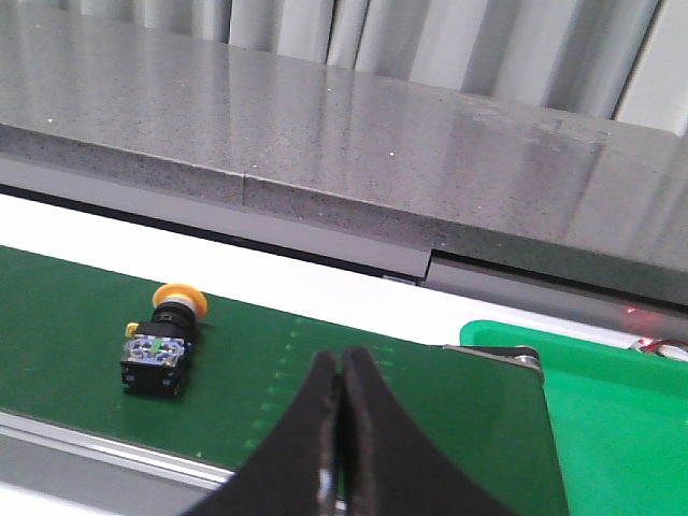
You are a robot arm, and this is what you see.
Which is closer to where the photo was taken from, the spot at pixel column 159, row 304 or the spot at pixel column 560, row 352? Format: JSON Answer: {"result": "spot at pixel column 159, row 304"}
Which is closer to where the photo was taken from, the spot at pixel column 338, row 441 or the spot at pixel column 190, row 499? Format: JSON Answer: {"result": "spot at pixel column 338, row 441"}
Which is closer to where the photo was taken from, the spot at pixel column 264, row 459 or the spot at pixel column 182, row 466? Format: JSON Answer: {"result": "spot at pixel column 264, row 459"}
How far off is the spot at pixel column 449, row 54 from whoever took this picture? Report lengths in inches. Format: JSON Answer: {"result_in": 36.2}
